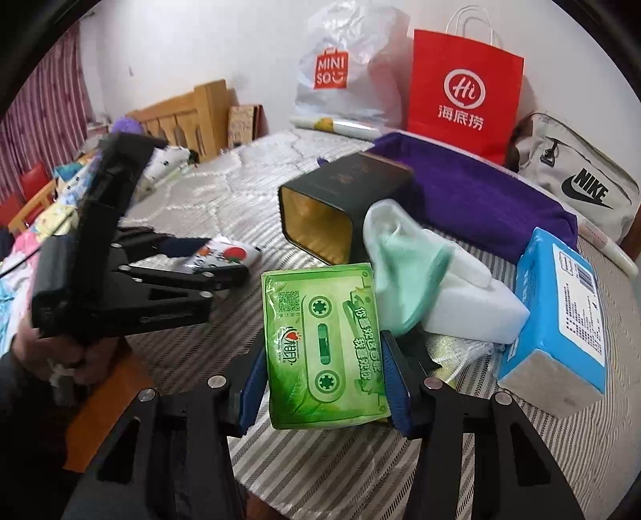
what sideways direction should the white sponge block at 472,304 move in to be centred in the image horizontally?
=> left
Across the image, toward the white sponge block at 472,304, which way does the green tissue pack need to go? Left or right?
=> right
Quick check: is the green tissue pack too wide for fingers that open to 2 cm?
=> yes
